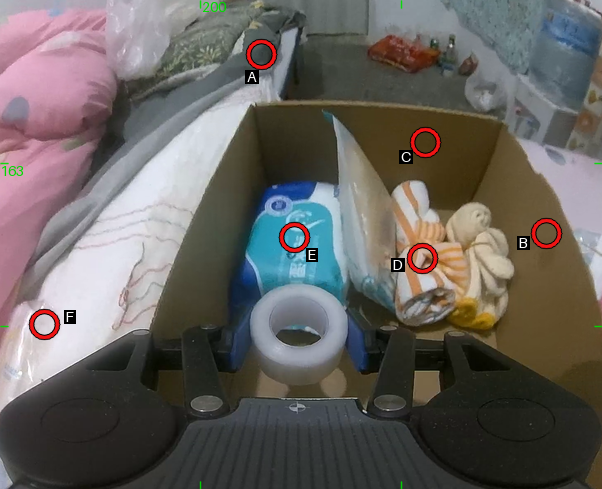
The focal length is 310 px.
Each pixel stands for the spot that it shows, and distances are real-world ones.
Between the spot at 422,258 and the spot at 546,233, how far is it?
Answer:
~9.2 cm
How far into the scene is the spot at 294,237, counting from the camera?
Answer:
~20.6 cm
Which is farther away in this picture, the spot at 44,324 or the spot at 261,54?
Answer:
the spot at 261,54
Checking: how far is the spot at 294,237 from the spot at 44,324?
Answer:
~18.8 cm
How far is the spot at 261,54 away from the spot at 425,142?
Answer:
~38.6 cm
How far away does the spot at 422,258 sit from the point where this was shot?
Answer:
~20.9 cm
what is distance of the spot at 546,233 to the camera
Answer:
~15.2 cm
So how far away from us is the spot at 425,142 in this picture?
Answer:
~23.0 cm
